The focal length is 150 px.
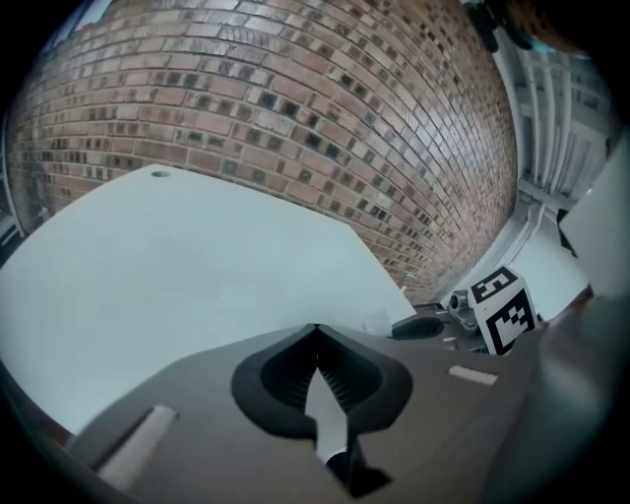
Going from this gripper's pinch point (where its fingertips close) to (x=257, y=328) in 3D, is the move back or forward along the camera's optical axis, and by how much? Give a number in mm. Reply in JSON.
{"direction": "forward", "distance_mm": 38}

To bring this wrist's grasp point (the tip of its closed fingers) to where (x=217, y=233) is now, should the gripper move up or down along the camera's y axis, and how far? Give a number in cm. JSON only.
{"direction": "up", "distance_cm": 8.4}

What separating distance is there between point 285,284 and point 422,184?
824 millimetres

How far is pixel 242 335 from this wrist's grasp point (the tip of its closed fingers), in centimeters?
9.3

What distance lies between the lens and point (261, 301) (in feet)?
0.584

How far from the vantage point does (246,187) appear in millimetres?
464

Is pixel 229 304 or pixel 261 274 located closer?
pixel 229 304

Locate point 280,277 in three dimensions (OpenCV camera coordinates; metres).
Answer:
(-0.054, 0.040, 0.228)

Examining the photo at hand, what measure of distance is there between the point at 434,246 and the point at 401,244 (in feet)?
1.425

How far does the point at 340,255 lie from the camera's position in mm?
382

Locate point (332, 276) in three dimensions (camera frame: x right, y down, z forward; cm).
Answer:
(3.6, 5.0, 29.5)

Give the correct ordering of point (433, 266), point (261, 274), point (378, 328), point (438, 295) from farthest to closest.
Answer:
point (438, 295) → point (433, 266) → point (261, 274) → point (378, 328)

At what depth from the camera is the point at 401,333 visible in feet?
0.579

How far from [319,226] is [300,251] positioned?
0.605ft

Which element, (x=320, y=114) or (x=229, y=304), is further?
(x=320, y=114)

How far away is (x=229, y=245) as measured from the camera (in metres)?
0.226

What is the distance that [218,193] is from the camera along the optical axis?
1.118 feet

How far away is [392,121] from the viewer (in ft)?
1.373

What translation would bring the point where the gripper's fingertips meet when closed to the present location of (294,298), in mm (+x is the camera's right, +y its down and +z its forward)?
(-36, 15, 98)

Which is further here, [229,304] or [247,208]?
[247,208]

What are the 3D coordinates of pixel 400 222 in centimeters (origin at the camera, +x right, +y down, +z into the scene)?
(47.6, -15.8, 74.9)

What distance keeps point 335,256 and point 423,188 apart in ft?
2.241

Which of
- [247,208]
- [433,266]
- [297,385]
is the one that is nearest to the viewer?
[297,385]

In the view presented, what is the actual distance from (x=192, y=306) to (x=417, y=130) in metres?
0.871

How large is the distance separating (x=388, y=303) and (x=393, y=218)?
0.561 meters

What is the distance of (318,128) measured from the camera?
40.3 centimetres

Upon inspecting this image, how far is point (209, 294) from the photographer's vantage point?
0.486ft
